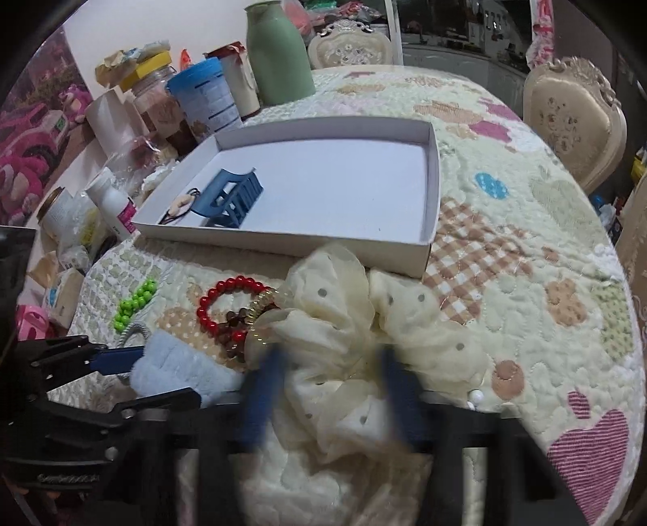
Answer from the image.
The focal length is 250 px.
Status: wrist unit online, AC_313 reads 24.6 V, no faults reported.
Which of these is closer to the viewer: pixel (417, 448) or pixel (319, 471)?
Pixel (417, 448).
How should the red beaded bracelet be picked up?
Pinch it gently by its beads and lift slowly so it doesn't snag on the things beside it.
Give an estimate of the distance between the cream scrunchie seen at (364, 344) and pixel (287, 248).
approx 10.1 centimeters
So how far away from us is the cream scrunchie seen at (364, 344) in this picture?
11.4 centimeters.
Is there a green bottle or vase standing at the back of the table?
Yes, there is
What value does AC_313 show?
24.6 V
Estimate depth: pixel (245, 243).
Estimated at 19.5 centimeters.
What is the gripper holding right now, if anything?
Nothing, its jaws are open
